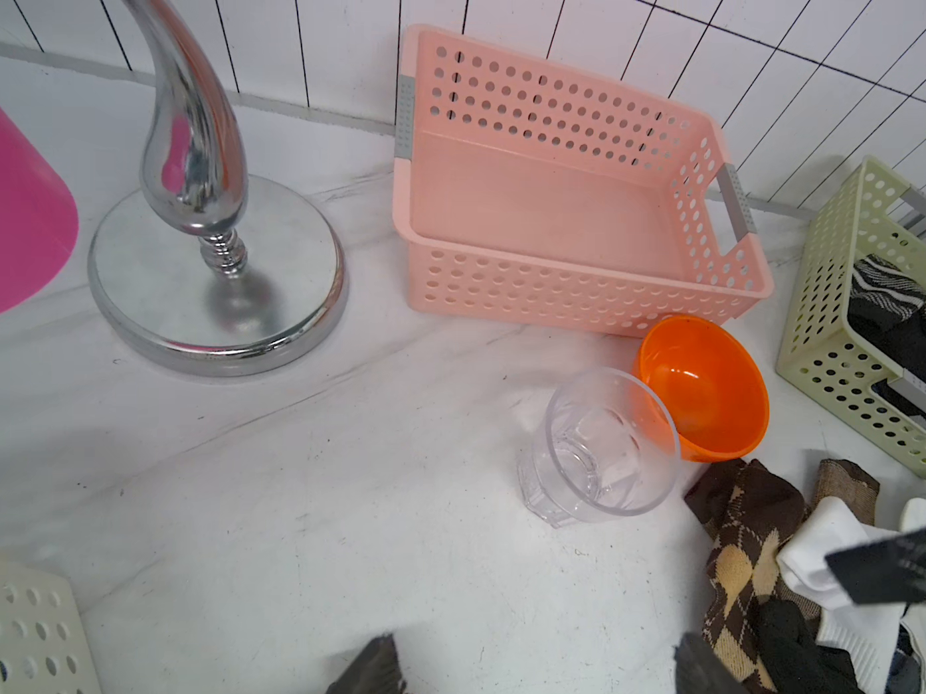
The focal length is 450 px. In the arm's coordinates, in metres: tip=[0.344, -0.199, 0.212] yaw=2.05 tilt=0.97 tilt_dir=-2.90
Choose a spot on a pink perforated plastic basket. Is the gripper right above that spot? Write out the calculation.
Pink perforated plastic basket: pixel (551, 291)
Going straight down, the gripper lands at: (412, 642)
Gap right in the image: about 0.073 m
Gap up in the image: about 0.216 m
Image right, in the arm's axes = (cos(yaw), sin(yaw)) = (cos(2.05), sin(2.05)) = (-0.461, 0.887)
Image up, in the arm's axes = (-sin(yaw), cos(yaw)) = (-0.887, -0.461)
Move = gap right * image right + gap up * image up = 0.073 * (-0.461, 0.887) + 0.216 * (-0.887, -0.461) = (-0.225, -0.035) m
New position = tip + move = (0.344, -0.199) + (-0.225, -0.035) = (0.119, -0.234) m
Distance to move = sqrt((-0.225)^2 + (-0.035)^2) = 0.228 m
Lined up (within 0.02 m)? 0.228 >= 0.02, so no
